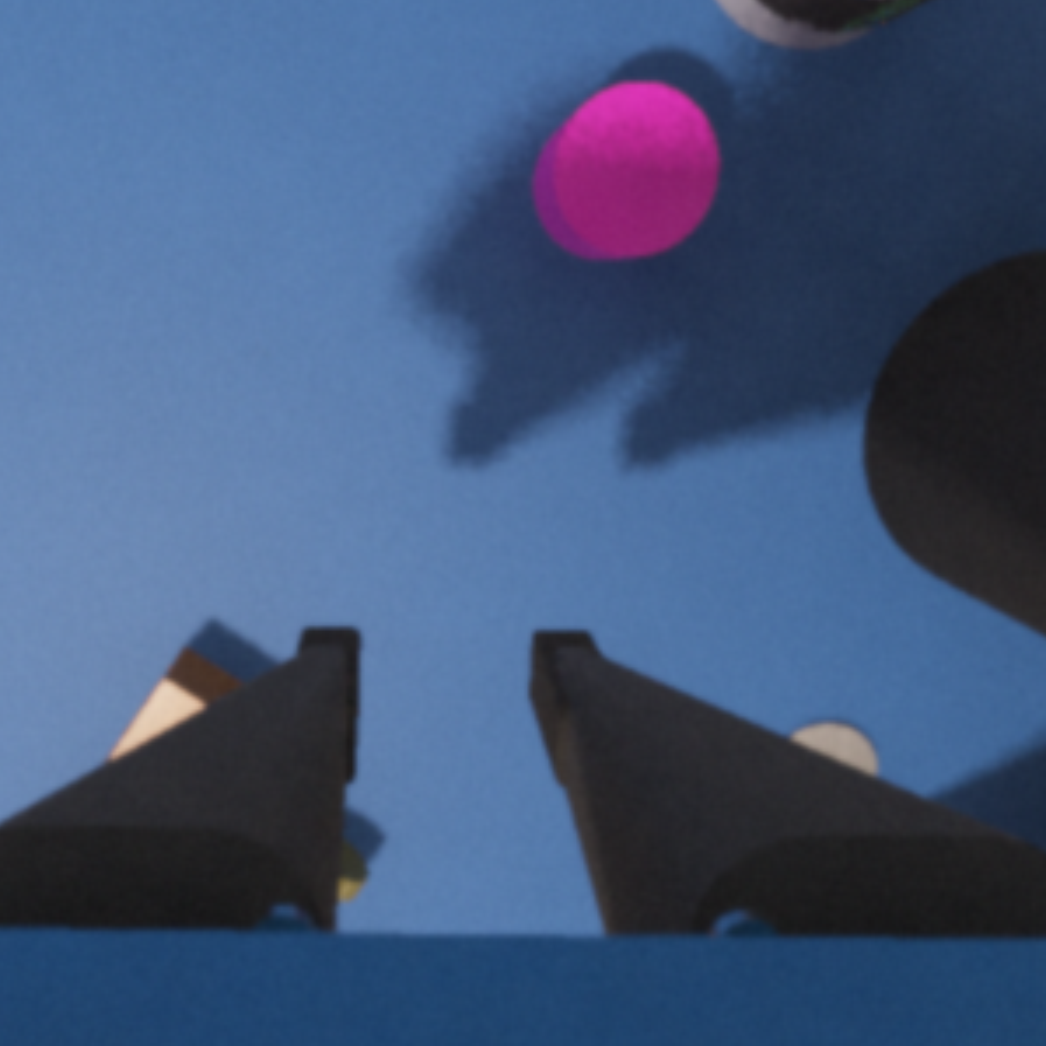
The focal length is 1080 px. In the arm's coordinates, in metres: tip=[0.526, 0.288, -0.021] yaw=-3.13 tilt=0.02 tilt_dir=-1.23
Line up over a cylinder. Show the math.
Cylinder: at (627, 173)
Spot straight below the gripper: (429, 549)
Gap right in the image ≈ 0.033 m
Gap up in the image ≈ 0.078 m
Image right, in the arm's axes = (cos(yaw), sin(yaw)) = (cos(-3.13), sin(-3.13)) = (-1.000, -0.012)
Image up, in the arm's axes = (-sin(yaw), cos(yaw)) = (0.012, -1.000)
Move = gap right * image right + gap up * image up = 0.033 * (-1.000, -0.012) + 0.078 * (0.012, -1.000) = (-0.032, -0.078) m
Goal = tip + move = (0.526, 0.288) + (-0.032, -0.078) = (0.494, 0.210) m
Distance to move = sqrt((-0.032)^2 + (-0.078)^2) = 0.084 m
Already lined up (within 0.02 m)? 0.084 >= 0.02, so no
